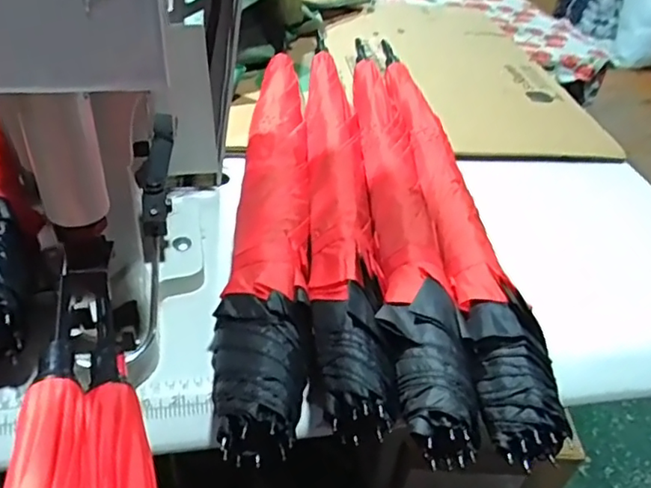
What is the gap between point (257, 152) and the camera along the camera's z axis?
590 millimetres

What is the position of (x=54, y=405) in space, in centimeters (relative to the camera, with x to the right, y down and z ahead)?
(-15.0, 8.9, 32.2)

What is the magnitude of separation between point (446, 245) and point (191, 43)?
28.1cm

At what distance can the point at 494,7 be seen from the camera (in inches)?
46.53

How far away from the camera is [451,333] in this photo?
1.346ft

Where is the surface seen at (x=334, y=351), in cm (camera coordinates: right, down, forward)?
(0.6, 7.5, 40.4)

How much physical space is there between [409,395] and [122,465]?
0.185 meters

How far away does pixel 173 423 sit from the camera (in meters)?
0.416

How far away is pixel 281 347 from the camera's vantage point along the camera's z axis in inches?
15.76

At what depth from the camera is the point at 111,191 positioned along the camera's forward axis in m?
0.447

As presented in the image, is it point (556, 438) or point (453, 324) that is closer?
point (556, 438)

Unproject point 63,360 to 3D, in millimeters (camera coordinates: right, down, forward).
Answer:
(-162, 72, 359)

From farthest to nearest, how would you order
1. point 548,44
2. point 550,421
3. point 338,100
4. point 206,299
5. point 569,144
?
point 548,44 > point 569,144 > point 338,100 > point 206,299 > point 550,421

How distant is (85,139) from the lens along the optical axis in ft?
1.033

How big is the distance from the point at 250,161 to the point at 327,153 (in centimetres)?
7.8

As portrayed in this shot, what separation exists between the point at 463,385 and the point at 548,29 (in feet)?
2.983

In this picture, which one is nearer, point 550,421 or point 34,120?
point 34,120

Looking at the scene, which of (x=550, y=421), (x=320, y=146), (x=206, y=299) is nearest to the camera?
(x=550, y=421)

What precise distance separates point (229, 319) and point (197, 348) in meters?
0.049

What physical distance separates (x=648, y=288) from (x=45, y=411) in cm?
79.3

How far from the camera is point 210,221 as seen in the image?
0.566 metres

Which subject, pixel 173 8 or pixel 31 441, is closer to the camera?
pixel 31 441

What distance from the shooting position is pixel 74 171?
318mm
